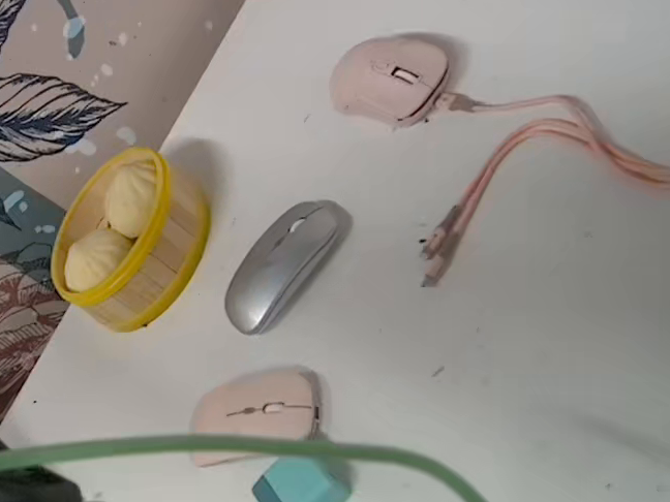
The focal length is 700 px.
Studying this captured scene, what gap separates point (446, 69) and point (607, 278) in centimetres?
19.4

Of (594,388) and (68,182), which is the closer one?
(594,388)

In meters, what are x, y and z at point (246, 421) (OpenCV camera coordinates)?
(-0.062, 0.112, 0.495)

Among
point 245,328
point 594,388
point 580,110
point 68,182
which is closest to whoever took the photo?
point 594,388

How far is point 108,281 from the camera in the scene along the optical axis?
0.605 metres

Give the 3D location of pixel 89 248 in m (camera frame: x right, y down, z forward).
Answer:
(-0.232, -0.004, 0.640)

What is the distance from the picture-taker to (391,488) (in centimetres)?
44.7

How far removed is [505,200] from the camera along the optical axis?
0.507 m

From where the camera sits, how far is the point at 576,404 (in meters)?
0.422

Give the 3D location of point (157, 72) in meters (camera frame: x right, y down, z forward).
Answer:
(-0.212, -0.202, 0.831)

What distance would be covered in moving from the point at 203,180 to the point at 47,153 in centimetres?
20.0

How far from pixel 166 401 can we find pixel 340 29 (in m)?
0.356

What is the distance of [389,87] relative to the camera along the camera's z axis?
1.877 ft

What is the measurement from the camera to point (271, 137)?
677mm

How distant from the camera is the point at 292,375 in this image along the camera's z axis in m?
0.505

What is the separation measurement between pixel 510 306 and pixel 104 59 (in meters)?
0.529

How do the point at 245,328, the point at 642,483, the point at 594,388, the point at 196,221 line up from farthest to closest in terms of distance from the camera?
the point at 196,221 > the point at 245,328 > the point at 594,388 > the point at 642,483

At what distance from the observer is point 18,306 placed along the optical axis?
763 millimetres

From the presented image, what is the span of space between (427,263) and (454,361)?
0.233 feet

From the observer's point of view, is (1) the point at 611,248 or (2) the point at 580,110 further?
(2) the point at 580,110

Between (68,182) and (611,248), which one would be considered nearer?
(611,248)

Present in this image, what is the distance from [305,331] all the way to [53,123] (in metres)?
0.408

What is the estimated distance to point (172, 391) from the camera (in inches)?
23.04
